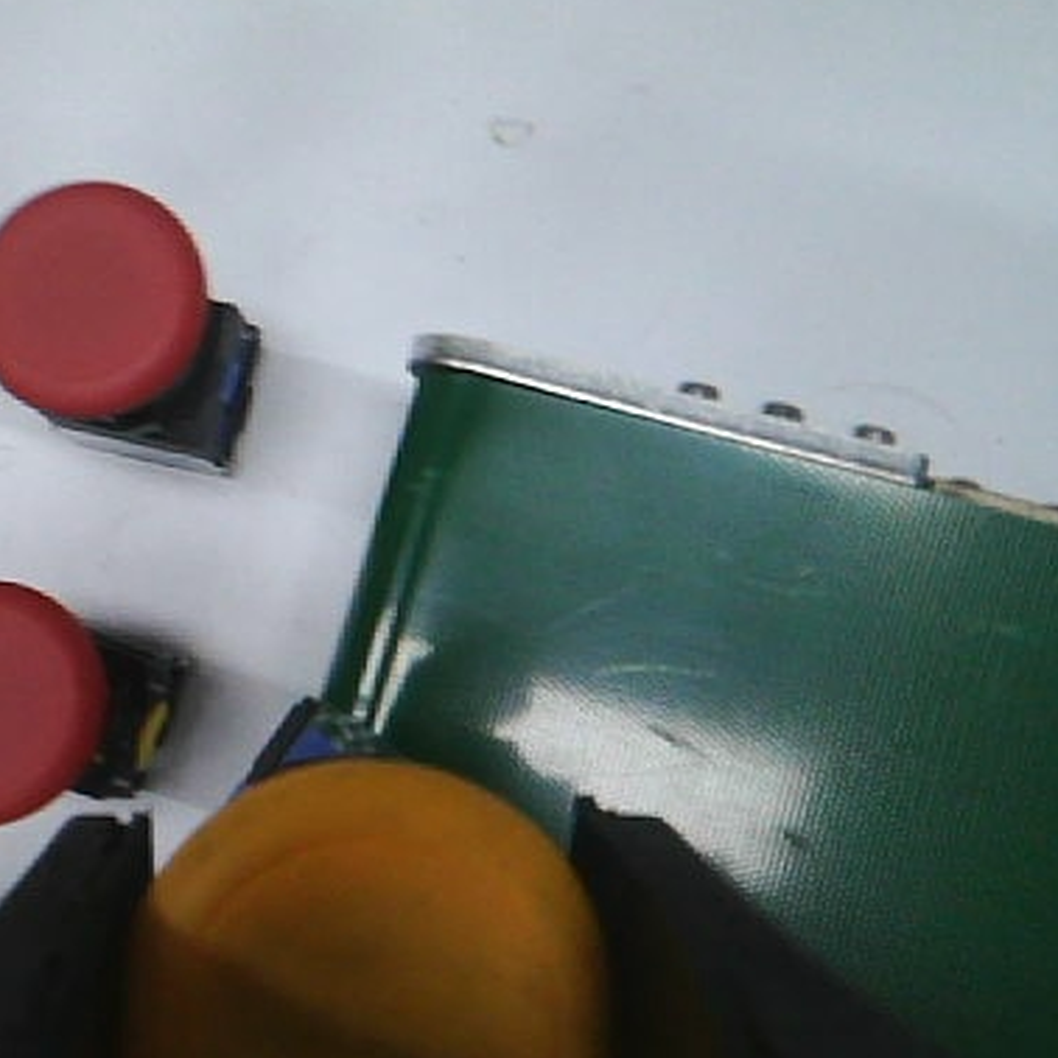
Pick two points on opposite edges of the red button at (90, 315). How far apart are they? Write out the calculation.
Physical size ~ 3.7 cm
Edges: (72, 185), (105, 415)
Apparent size = sqrt((105 - 72)**2 + (415 - 185)**2) = 232 px
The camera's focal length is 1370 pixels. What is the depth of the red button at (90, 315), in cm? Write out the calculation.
Depth = focal length * physical size / apparent size = 1370 * 3.7 / 232 = 21.8 cm
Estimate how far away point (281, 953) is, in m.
0.103
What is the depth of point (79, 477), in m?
0.291
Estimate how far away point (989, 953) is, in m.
0.204
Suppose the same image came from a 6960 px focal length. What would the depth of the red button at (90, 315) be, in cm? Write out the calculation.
Depth = focal length * physical size / apparent size = 6960 * 3.7 / 232 = 111.0 cm
